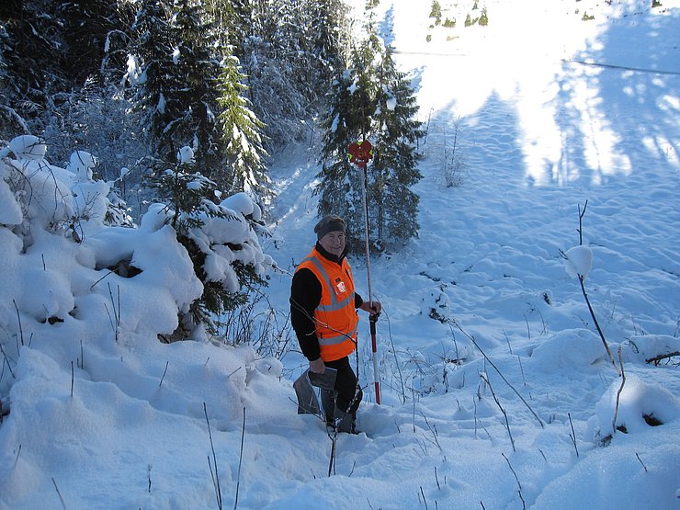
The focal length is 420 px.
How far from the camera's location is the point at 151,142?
13.0 m

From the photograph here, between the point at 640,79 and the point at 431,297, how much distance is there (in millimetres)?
17061

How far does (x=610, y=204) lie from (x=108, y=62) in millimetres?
17572

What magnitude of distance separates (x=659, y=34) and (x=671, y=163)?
11.7 meters

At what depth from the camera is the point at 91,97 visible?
14578mm

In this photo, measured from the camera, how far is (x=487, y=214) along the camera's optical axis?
13.5 meters

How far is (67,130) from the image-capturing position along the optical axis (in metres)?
14.1

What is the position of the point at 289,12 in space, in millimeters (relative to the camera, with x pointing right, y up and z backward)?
(-2251, 10904, -18984)

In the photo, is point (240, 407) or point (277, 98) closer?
point (240, 407)

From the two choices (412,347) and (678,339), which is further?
(412,347)

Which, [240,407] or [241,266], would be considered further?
[241,266]

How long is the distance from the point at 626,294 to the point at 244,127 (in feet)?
34.4

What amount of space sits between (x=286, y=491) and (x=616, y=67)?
2427 cm

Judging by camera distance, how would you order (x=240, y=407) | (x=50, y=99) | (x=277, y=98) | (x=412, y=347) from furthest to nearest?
(x=277, y=98) → (x=50, y=99) → (x=412, y=347) → (x=240, y=407)

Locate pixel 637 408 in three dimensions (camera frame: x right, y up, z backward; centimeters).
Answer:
(162, -83, -230)

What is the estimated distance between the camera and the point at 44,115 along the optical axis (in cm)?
1385

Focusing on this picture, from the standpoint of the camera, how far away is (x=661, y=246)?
11.1m

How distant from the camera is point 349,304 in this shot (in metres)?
3.61

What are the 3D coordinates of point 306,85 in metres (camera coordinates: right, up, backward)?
(-1.58, 7.97, -19.92)

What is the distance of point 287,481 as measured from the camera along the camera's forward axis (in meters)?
2.49

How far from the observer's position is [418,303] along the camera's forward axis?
10.6 metres

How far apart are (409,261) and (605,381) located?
8.42m

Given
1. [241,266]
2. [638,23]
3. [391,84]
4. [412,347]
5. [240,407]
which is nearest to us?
[240,407]
